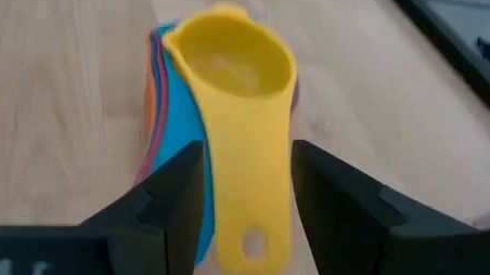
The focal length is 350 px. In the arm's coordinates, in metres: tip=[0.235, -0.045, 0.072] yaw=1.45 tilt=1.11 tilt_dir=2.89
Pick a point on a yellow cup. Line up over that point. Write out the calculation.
Yellow cup: at (231, 57)
Spot straight below the gripper: (219, 197)
Error right in the image ≈ 0.009 m
Error up in the image ≈ 0.089 m
Image right, in the arm's axes = (cos(yaw), sin(yaw)) = (cos(1.45), sin(1.45)) = (0.121, 0.993)
Image up, in the arm's axes = (-sin(yaw), cos(yaw)) = (-0.993, 0.121)
Move = error right * image right + error up * image up = 0.009 * (0.121, 0.993) + 0.089 * (-0.993, 0.121) = (-0.087, 0.020) m
Goal = tip + move = (0.235, -0.045) + (-0.087, 0.020) = (0.148, -0.025) m
Distance to move = sqrt((-0.087)^2 + 0.020^2) = 0.089 m
Already lined up (within 0.02 m)? 0.089 >= 0.02, so no
